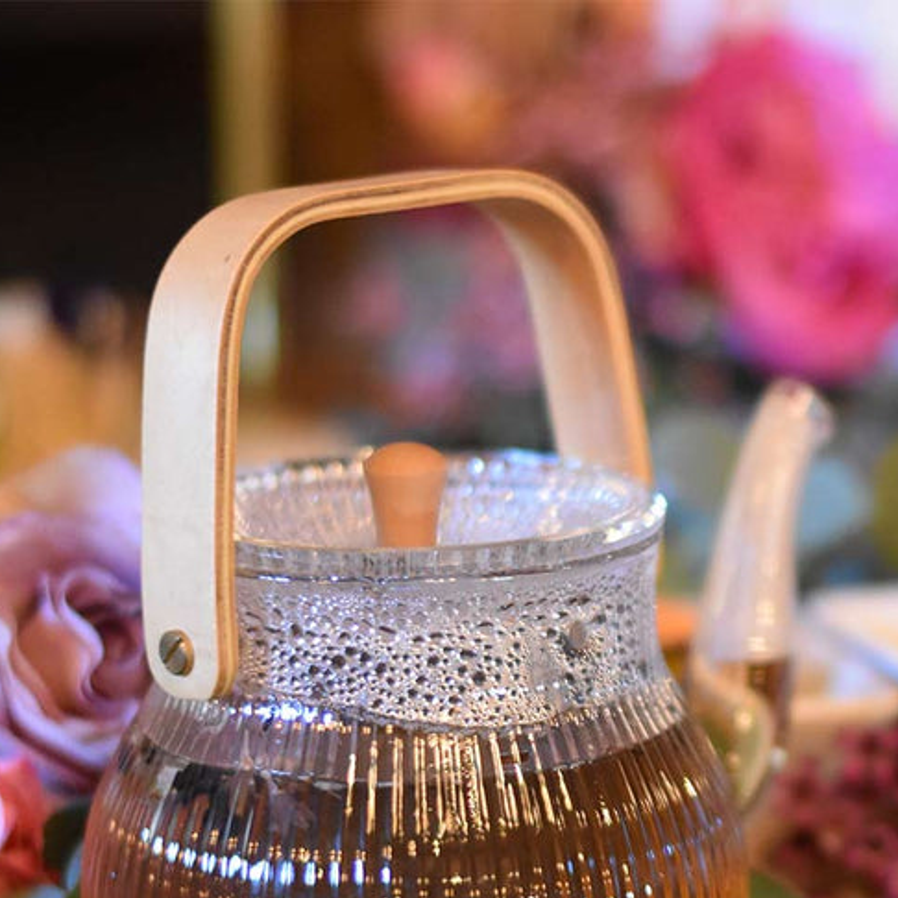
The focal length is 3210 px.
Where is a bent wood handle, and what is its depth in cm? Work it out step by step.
Pixel: (217, 364)
Endpoints: (145, 499), (594, 224)
Size in the image = sqrt((594 - 145)**2 + (499 - 224)**2) = 527 px
Physical size ~ 9.5 cm
Distance from the camera = focal length * physical size / size in the image = 3210 * 9.5 / 527 = 57.9 cm
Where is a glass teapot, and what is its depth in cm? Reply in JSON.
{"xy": [429, 738], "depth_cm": 58.8}
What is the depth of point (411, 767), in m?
0.586
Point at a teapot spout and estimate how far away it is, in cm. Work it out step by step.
Pixel: (756, 590)
Endpoints: (738, 799), (784, 379)
Size in the image = sqrt((784 - 738)**2 + (799 - 379)**2) = 423 px
Physical size ~ 9.0 cm
Distance from the camera = focal length * physical size / size in the image = 3210 * 9.0 / 423 = 68.3 cm
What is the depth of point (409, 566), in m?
0.581
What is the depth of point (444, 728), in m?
0.589
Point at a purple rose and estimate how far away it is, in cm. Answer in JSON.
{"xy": [30, 627], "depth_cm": 65.6}
